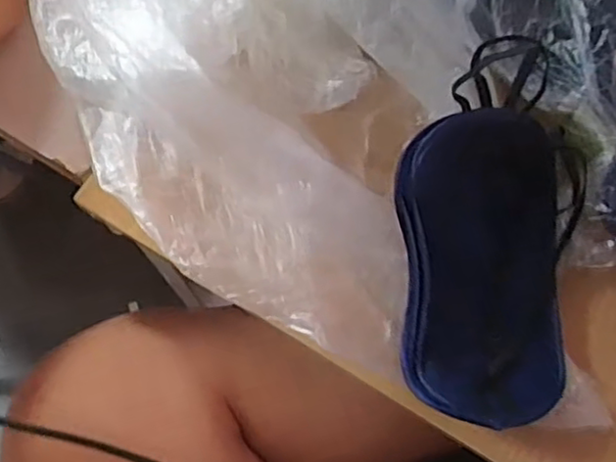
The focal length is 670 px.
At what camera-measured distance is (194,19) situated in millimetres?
377

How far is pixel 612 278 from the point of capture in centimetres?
38.7

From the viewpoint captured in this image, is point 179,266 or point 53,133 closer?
point 179,266

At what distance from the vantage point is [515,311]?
386 millimetres

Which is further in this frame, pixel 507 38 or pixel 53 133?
pixel 53 133

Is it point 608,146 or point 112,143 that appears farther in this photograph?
point 112,143

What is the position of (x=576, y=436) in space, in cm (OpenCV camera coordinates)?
(15.0, 11.5, 37.5)

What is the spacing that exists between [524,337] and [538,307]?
20mm

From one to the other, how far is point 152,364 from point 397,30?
0.257 meters

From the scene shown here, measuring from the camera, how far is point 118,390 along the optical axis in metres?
0.411

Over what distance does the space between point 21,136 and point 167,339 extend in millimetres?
168

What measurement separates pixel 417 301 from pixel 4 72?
0.317 meters

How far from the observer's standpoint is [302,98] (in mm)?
406

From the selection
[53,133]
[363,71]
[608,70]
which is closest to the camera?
[608,70]

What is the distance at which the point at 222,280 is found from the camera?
376 millimetres

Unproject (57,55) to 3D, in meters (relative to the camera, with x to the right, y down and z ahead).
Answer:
(-0.148, -0.104, 0.390)

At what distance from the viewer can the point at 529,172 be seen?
37.9 centimetres

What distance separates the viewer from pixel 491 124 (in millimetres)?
371

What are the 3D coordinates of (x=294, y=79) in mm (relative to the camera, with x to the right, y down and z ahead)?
(-8, -92, 406)

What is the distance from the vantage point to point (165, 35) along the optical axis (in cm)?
35.1

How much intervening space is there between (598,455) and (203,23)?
0.332 m

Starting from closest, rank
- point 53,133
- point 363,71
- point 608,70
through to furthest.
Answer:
point 608,70, point 363,71, point 53,133

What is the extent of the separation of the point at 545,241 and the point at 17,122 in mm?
347
